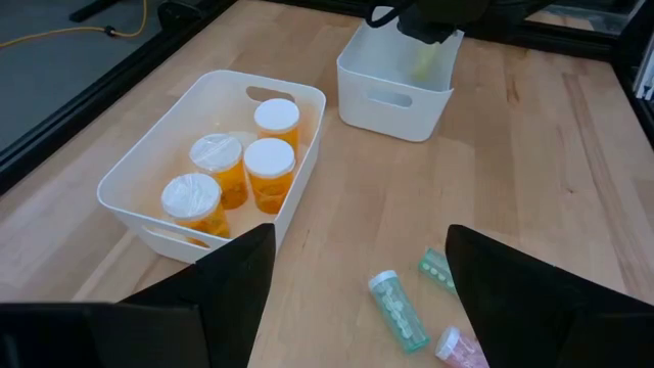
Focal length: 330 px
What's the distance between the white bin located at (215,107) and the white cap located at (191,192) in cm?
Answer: Approximately 14.6 cm.
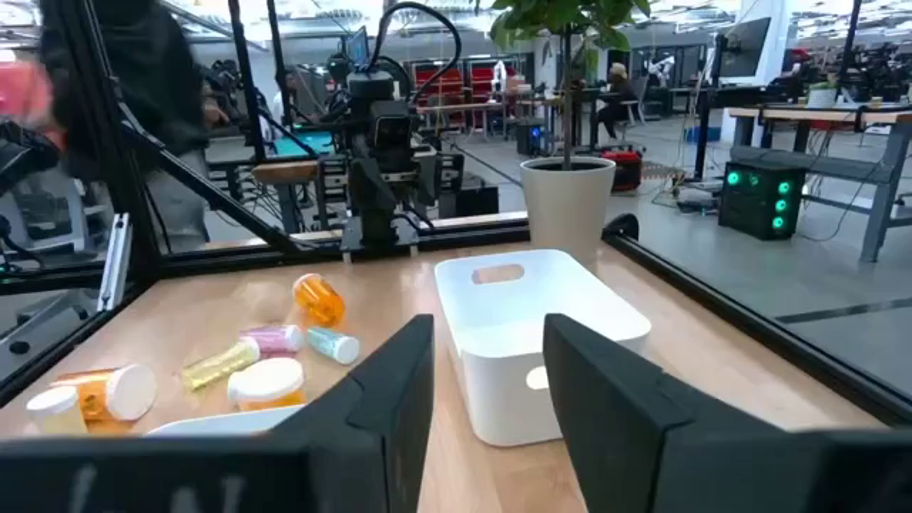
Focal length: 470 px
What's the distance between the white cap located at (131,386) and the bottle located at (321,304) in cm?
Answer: Approximately 19.4 cm.
